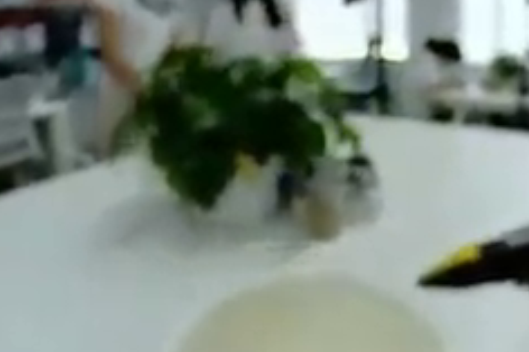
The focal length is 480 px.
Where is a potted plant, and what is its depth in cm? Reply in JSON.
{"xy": [227, 131], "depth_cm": 67.6}
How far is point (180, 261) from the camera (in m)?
0.686
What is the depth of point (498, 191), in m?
0.999
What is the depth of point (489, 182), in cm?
105.7
